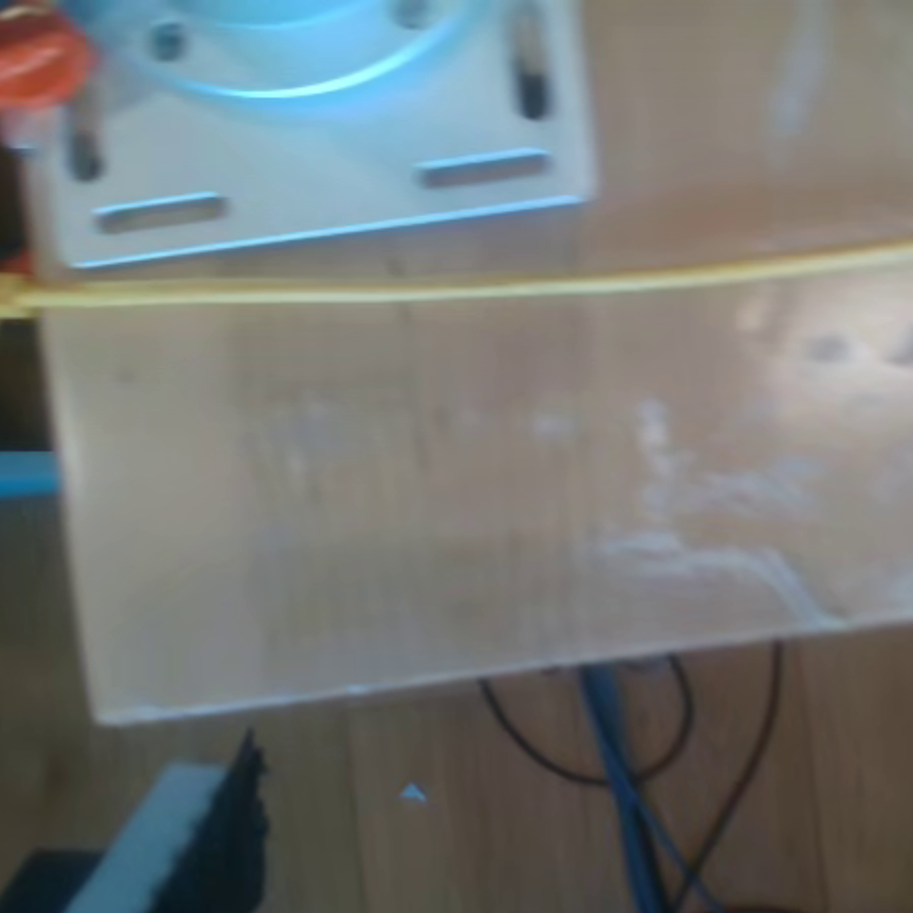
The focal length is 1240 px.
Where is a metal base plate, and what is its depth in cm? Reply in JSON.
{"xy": [320, 171], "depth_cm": 29.0}
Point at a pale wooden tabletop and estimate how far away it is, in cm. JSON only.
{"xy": [629, 489], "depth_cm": 29.9}
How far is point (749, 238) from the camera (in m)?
0.297
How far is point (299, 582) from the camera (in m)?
0.298
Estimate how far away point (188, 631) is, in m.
0.299
